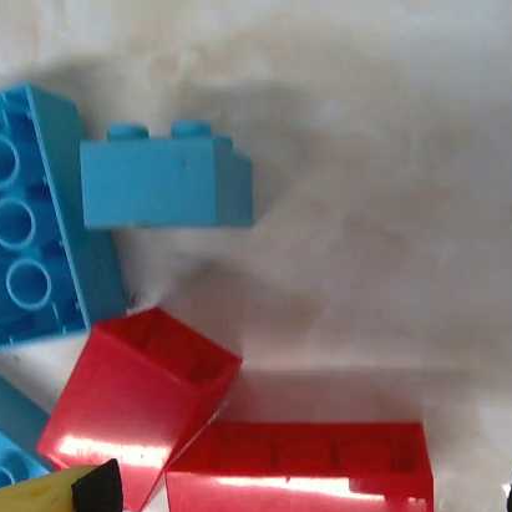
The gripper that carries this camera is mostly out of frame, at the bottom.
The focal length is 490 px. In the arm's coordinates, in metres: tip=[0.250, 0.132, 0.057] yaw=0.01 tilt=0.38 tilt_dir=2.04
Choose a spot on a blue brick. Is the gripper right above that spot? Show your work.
Blue brick: at (18, 212)
Spot straight below the gripper: (342, 407)
Error right in the image ≈ -0.083 m
Error up in the image ≈ 0.055 m
Image right, in the arm's axes = (cos(yaw), sin(yaw)) = (cos(0.01), sin(0.01)) = (1.000, 0.010)
Image up, in the arm's axes = (-sin(yaw), cos(yaw)) = (-0.010, 1.000)
Move = error right · image right + error up · image up = -0.083 · (1.000, 0.010) + 0.055 · (-0.010, 1.000) = (-0.084, 0.054) m
New position = tip + move = (0.250, 0.132) + (-0.084, 0.054) = (0.166, 0.186) m
Length of the move = √((-0.084)² + 0.054²) = 0.100 m
Lined up (within 0.02 m)? 0.100 ≥ 0.02, so no
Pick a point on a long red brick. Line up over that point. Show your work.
Long red brick: at (300, 486)
Spot straight below the gripper: (342, 407)
Error right in the image ≈ -0.006 m
Error up in the image ≈ -0.011 m
Image right, in the arm's axes = (cos(yaw), sin(yaw)) = (cos(0.01), sin(0.01)) = (1.000, 0.010)
Image up, in the arm's axes = (-sin(yaw), cos(yaw)) = (-0.010, 1.000)
Move = error right · image right + error up · image up = -0.006 · (1.000, 0.010) + (-0.011) · (-0.010, 1.000) = (-0.006, -0.011) m
New position = tip + move = (0.250, 0.132) + (-0.006, -0.011) = (0.244, 0.121) m
Length of the move = √((-0.006)² + (-0.011)²) = 0.013 m
Lined up to begin with (within 0.02 m)? 0.013 < 0.02, so yes
